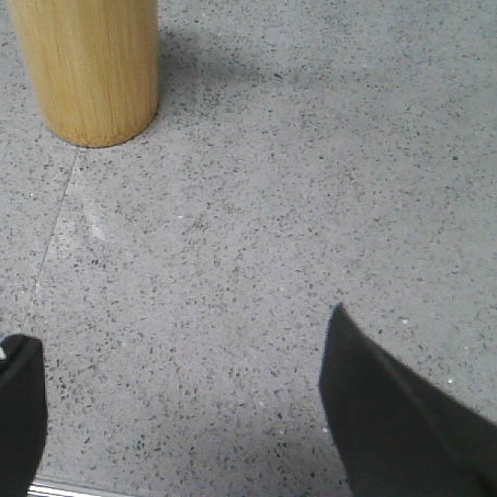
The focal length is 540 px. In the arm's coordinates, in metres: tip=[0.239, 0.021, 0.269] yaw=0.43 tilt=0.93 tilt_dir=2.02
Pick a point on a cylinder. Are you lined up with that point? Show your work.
Cylinder: at (87, 24)
Where the gripper would land if it went straight down: (191, 477)
Error right in the image ≈ -0.044 m
Error up in the image ≈ 0.190 m
Image right, in the arm's axes = (cos(yaw), sin(yaw)) = (cos(0.43), sin(0.43)) = (0.909, 0.417)
Image up, in the arm's axes = (-sin(yaw), cos(yaw)) = (-0.417, 0.909)
Move = error right × image right + error up × image up = -0.044 × (0.909, 0.417) + 0.190 × (-0.417, 0.909) = (-0.119, 0.154) m
Goal = tip + move = (0.239, 0.021) + (-0.119, 0.154) = (0.120, 0.175) m
Distance to move = √((-0.119)² + 0.154²) = 0.195 m
Lined up (within 0.02 m)? 0.195 ≥ 0.02, so no
